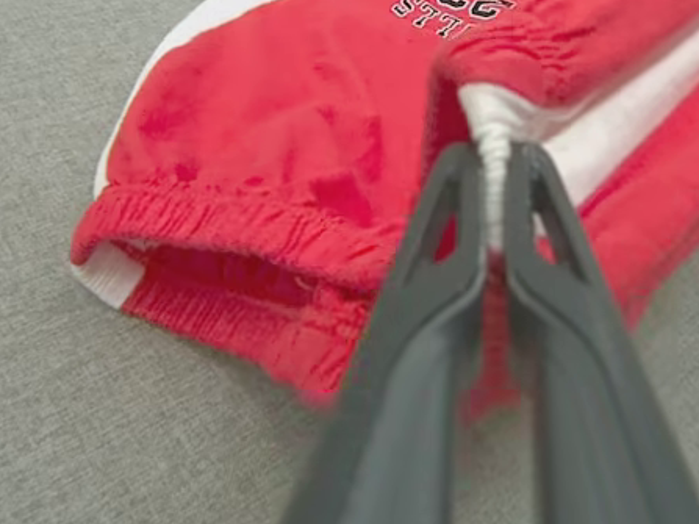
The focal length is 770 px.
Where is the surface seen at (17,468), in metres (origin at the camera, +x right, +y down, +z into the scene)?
(-0.077, 0.047, 0.203)

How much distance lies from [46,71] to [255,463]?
0.18 m

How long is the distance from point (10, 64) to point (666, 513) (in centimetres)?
30.0

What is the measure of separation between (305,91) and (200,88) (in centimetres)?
3.6

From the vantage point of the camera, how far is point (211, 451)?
212 millimetres

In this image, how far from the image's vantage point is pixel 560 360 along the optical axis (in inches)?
2.82

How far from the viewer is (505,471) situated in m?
0.22

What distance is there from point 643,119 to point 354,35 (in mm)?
211

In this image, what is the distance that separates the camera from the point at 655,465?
6.1 centimetres

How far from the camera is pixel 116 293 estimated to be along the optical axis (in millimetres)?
234

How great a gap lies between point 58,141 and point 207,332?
0.321 ft

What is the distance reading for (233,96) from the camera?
26.7cm

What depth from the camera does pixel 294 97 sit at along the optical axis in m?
0.27

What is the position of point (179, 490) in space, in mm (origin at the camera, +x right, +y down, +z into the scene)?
(-40, 54, 205)

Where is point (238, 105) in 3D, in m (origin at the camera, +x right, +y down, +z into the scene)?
(-0.037, -0.054, 0.265)

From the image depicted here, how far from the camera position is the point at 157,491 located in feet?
0.67

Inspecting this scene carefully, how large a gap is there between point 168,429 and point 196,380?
0.01m

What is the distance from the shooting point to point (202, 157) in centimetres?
24.3
